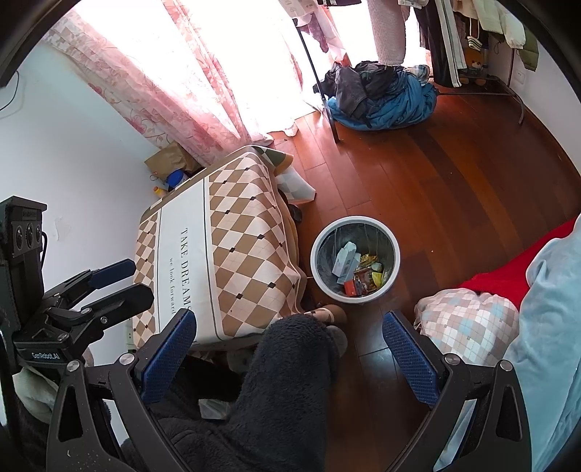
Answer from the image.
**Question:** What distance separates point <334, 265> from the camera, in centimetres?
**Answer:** approx. 73.2 centimetres

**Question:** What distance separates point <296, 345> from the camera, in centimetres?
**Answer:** approx. 34.5 centimetres

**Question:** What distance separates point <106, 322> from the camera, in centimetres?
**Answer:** approx. 9.0 centimetres

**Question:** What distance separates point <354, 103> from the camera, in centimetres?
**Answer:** approx. 86.3 centimetres

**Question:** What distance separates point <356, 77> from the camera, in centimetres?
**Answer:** approx. 82.1 centimetres

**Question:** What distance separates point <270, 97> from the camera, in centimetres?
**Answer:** approx. 101.7 centimetres

